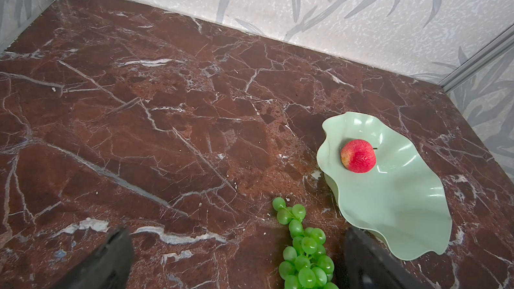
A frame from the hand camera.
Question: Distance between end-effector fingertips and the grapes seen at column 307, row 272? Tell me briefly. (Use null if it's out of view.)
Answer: I estimate 0.204 meters.

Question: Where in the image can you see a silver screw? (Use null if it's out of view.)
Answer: null

